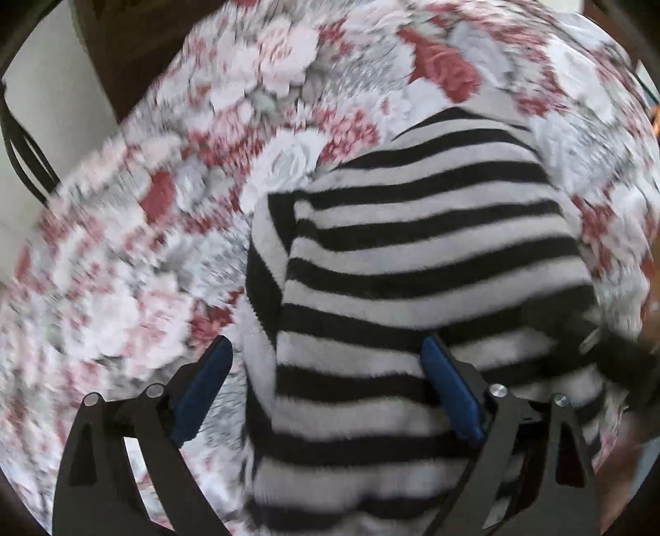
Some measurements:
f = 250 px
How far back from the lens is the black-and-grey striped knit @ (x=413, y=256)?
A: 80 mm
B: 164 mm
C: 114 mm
C: 114 mm
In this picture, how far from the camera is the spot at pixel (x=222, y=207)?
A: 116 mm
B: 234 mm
B: 234 mm
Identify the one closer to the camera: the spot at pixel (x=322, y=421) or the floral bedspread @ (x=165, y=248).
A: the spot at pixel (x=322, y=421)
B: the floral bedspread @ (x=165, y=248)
A: the spot at pixel (x=322, y=421)
